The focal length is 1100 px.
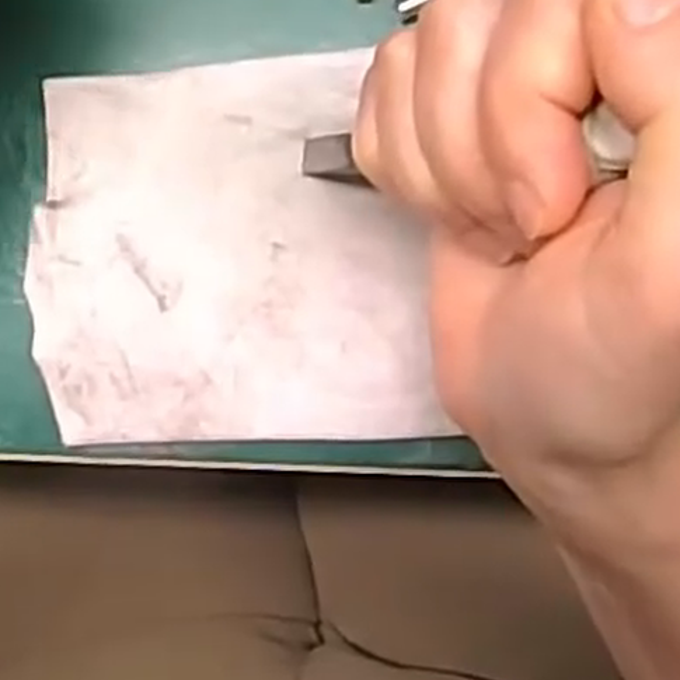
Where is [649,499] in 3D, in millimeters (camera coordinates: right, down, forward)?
(53, 27, 192)

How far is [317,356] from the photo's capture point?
0.250 metres

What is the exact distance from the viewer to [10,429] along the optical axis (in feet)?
0.832

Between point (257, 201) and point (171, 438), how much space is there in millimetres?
57

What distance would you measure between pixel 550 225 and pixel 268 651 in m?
0.296

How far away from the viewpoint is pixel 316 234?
0.251 metres

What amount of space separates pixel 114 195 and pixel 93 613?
9.34 inches

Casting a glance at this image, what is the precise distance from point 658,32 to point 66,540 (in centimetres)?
35.5

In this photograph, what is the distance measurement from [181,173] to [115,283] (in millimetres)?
29

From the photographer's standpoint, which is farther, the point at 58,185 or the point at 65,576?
the point at 65,576

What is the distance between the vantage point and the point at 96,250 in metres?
0.249

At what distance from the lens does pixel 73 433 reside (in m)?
0.249

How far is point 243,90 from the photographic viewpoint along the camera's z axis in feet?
0.816

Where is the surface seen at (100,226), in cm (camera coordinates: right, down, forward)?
(-5.5, -2.6, 25.0)

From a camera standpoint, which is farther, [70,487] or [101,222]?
[70,487]

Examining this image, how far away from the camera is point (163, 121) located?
0.817 feet

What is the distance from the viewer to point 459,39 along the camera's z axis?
175 mm

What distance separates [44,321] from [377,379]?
7.7cm

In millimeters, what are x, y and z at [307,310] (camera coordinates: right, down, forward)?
(-7, -7, 249)

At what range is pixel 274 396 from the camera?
25.0 centimetres

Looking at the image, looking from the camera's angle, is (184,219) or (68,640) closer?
(184,219)
